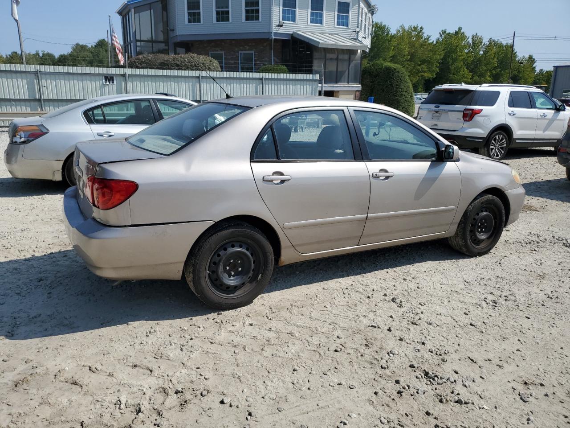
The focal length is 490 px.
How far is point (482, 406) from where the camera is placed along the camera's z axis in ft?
9.49

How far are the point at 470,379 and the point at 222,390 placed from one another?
5.18 feet

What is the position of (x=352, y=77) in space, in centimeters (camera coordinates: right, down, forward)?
(498, -1015, 3644)

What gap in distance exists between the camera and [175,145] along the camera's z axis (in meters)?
3.90

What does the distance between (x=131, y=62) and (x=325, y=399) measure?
29.3m

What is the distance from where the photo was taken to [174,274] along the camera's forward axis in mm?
3707

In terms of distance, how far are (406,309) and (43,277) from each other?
3.23 metres

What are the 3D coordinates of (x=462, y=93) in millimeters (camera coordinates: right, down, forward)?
(4199, -2840, 11594)

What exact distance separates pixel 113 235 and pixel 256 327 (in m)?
1.25

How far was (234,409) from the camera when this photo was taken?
110 inches

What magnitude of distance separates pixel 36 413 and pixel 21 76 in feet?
61.9

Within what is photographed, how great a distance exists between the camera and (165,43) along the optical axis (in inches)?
1401

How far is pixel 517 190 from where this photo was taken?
5.45 meters

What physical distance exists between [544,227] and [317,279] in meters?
3.79

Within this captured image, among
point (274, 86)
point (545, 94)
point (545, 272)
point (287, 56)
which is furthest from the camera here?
point (287, 56)

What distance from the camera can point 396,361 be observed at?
3326 millimetres

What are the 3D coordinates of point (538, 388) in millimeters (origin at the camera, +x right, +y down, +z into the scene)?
(1600, 1097, 3092)

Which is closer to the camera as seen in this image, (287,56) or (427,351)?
(427,351)

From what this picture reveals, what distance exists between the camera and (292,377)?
3.11 m

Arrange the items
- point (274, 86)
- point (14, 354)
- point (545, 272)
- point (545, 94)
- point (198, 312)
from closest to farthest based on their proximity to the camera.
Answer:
1. point (14, 354)
2. point (198, 312)
3. point (545, 272)
4. point (545, 94)
5. point (274, 86)

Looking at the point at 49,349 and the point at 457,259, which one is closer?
the point at 49,349

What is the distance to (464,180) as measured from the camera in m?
4.96
